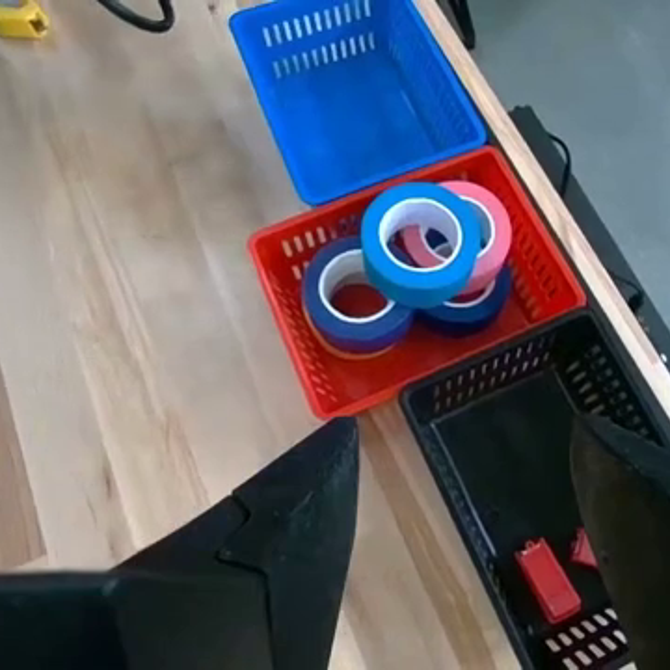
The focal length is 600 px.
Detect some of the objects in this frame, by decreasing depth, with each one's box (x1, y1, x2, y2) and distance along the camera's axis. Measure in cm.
1. blue plastic basket: [231, 0, 486, 205], 42.5 cm
2. blue tape roll: [417, 266, 512, 337], 34.6 cm
3. black plastic basket: [402, 311, 666, 670], 34.4 cm
4. red plastic basket: [249, 149, 586, 419], 34.1 cm
5. pink tape roll: [402, 181, 512, 294], 33.6 cm
6. blue tape roll: [302, 236, 413, 354], 33.0 cm
7. blue tape roll: [361, 182, 482, 309], 31.4 cm
8. red plastic block: [516, 538, 581, 623], 29.8 cm

